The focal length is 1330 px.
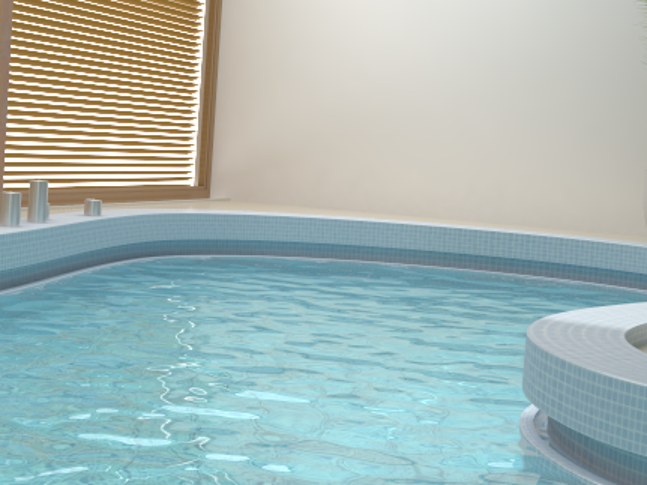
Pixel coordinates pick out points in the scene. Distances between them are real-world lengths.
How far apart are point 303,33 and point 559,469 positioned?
9.82m

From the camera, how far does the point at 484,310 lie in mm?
8079

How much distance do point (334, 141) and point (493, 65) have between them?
5.87ft

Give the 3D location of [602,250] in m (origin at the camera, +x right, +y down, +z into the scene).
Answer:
(2.13, 0.06, 10.11)

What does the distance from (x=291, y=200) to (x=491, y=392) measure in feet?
27.5

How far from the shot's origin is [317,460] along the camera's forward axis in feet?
13.3

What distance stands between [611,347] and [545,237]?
5950 mm

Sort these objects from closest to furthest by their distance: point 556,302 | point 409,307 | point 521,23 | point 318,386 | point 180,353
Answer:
1. point 318,386
2. point 180,353
3. point 409,307
4. point 556,302
5. point 521,23

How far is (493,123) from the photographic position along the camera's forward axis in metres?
12.9

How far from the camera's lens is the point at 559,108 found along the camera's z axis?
12676 millimetres

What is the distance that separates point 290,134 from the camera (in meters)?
13.6

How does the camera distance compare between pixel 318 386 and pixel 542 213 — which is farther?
pixel 542 213

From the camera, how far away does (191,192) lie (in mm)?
13495

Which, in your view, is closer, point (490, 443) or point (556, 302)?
point (490, 443)

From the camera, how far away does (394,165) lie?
1325cm

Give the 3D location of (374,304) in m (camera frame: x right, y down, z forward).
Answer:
(0.31, 0.37, 8.01)

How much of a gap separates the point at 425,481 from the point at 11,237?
13.4 feet

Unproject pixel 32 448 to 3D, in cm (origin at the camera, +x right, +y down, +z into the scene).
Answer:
(-86, 61, 396)

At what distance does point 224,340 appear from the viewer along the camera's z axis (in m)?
6.24

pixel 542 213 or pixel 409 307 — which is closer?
pixel 409 307

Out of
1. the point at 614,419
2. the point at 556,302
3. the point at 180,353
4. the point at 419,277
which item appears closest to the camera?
the point at 614,419

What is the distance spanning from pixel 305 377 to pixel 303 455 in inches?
52.3

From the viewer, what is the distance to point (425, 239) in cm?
1066
